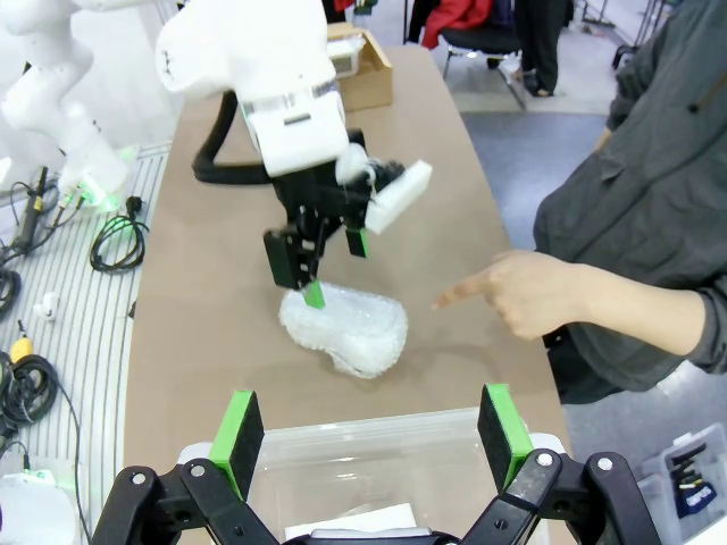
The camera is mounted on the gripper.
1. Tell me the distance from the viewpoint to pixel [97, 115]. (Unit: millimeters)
about 1715 millimeters
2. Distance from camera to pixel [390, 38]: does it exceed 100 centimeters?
yes
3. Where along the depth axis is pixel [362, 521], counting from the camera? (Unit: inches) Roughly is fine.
about 17 inches
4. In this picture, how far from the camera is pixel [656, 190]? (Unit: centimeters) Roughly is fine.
about 45 centimeters
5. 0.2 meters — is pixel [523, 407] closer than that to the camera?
no
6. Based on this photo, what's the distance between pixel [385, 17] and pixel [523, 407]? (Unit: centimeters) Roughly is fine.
about 296 centimeters
